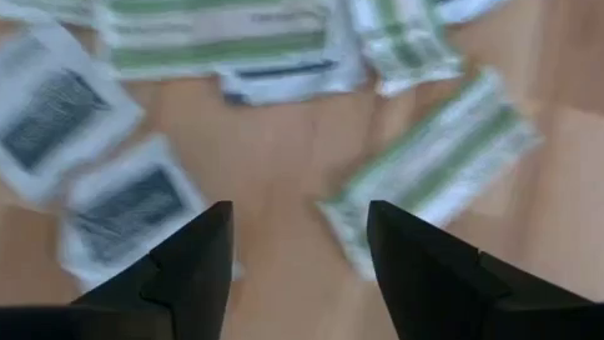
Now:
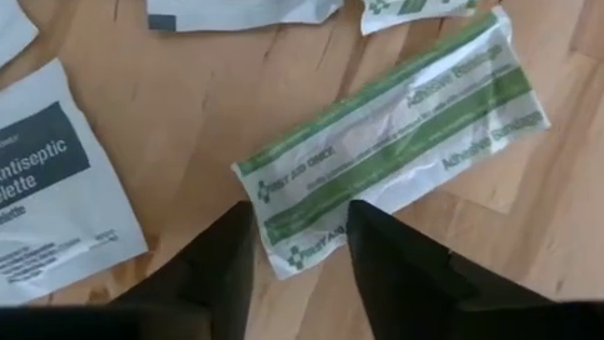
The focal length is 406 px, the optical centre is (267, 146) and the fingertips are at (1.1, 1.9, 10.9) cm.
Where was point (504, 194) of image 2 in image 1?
[502, 204]
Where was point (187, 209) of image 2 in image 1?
[272, 233]
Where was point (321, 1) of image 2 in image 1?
[349, 76]
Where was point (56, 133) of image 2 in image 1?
[158, 186]
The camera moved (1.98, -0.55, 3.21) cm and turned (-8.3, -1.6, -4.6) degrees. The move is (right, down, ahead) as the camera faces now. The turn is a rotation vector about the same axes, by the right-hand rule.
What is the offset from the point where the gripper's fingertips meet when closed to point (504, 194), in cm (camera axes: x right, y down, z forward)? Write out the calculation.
Match in image 1: (502, 204)
Lens distortion: small
Without the rotation = (502, 204) rotated by (8.3, 1.6, 4.6) degrees = (511, 164)
Shift in y = 164 - 194 = -30 px
Pixels from centre = 164 - 146 = 18 px
Depth = (focal length * move down - pixels from centre * move ahead) / shift = (406 * (-0.55) - 18 * 3.21) / (-30) = (-223.3 - 57.78) / (-30) = -281.08 / (-30) = 9.4 cm
Right of the camera = (x - centre x) * depth / focal length = (504 - 267) * 9.4 / 406 = 5.5 cm
Down from the camera = (y - centre y) * depth / focal length = (194 - 146) * 9.4 / 406 = 1.1 cm
Offset = (right, down, depth) - fingertips = (5.5, 1.1, 9.4) - (1.1, 1.9, 10.9) = (4.4, -0.8, -1.5) cm
Between the fingers? maybe
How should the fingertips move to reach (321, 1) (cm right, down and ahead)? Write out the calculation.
Match in image 1: (349, 76)
Lens distortion: small
Without the rotation = (349, 76) rotated by (8.3, 1.6, 4.6) degrees = (372, 21)
Shift in x = 372 - 321 = 51 px
Pixels from centre = 372 - 267 = 105 px
Depth = (focal length * move right - pixels from centre * move ahead) / shift = (406 * 1.98 - 105 * 3.21) / 51 = (803.88 - 337.05) / 51 = 466.83 / 51 = 9.2 cm
Right of the camera = (x - centre x) * depth / focal length = (321 - 267) * 9.2 / 406 = 1.2 cm
Down from the camera = (y - centre y) * depth / focal length = (1 - 146) * 9.2 / 406 = -3.3 cm
Offset = (right, down, depth) - fingertips = (1.2, -3.3, 9.2) - (1.1, 1.9, 10.9) = (0.1, -5.2, -1.7) cm
Between the fingers? no
